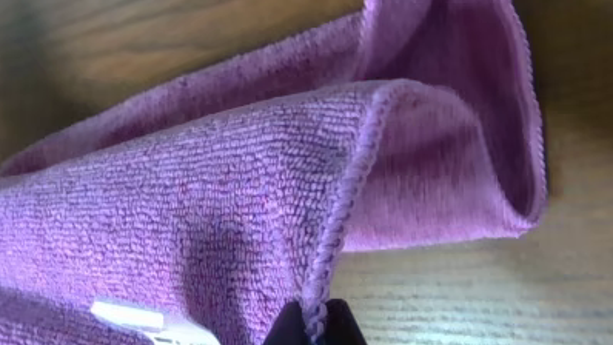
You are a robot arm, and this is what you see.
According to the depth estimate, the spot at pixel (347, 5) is 192 mm from the camera.
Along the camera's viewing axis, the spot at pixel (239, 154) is 132 mm out.
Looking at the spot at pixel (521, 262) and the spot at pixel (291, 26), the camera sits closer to the spot at pixel (521, 262).
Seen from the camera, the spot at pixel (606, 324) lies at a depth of 147 mm.
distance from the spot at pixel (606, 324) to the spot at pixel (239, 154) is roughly 118 mm
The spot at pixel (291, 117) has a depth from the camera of 125 mm.
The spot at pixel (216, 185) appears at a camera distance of 135 mm.
